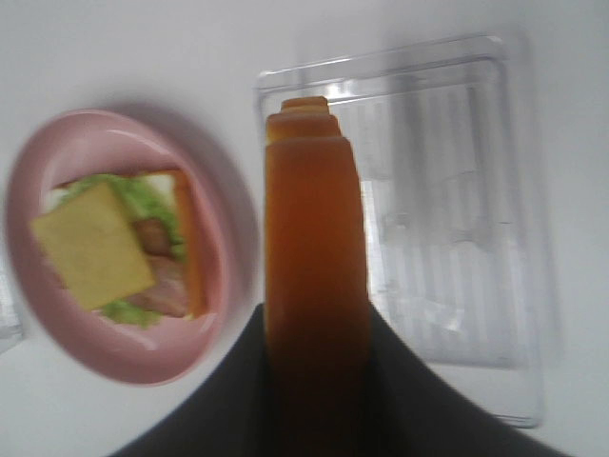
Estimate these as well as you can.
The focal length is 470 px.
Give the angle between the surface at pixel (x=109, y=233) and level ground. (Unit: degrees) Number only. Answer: 5
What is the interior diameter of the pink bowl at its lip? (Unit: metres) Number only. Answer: 0.191
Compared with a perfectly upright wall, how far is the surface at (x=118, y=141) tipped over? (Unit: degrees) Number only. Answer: 78
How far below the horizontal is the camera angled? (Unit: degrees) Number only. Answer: 66
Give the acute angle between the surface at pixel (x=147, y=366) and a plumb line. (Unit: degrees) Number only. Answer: 39
